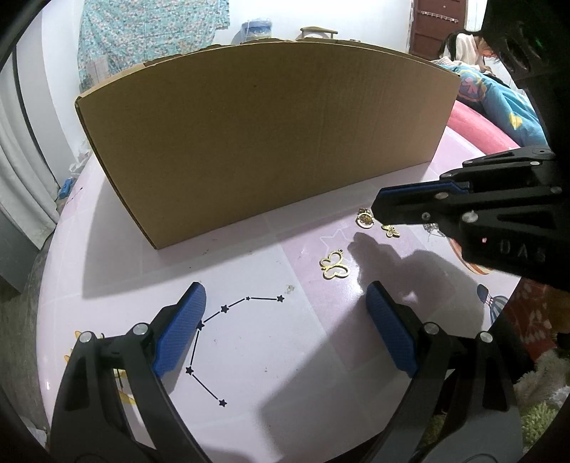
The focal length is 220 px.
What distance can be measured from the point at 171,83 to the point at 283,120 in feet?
0.21

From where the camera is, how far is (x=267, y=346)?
0.342 ft

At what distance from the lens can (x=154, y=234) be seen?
0.13 metres

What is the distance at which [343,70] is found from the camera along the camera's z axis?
9.6 cm

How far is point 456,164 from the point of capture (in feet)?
0.69

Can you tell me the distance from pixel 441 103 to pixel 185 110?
215 millimetres

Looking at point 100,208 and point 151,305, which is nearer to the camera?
point 151,305

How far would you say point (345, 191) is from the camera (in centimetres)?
17.7

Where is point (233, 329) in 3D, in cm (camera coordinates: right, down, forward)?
(-3.0, 5.6, 10.9)

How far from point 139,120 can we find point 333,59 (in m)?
0.10

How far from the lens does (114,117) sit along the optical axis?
66mm

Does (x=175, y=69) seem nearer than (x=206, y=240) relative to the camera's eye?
Yes

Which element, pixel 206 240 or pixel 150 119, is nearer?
pixel 150 119

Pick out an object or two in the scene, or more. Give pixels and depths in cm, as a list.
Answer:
- gold butterfly pendant [334,264]: 13.5 cm
- small gold butterfly charm [391,230]: 15.1 cm
- round gold charm [365,218]: 15.9 cm
- table [249,356]: 10.0 cm

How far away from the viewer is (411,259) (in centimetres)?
13.5

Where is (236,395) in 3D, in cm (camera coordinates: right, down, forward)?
(-2.6, 8.6, 8.6)

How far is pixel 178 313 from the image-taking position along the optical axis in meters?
0.08

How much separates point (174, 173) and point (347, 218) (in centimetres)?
12.0
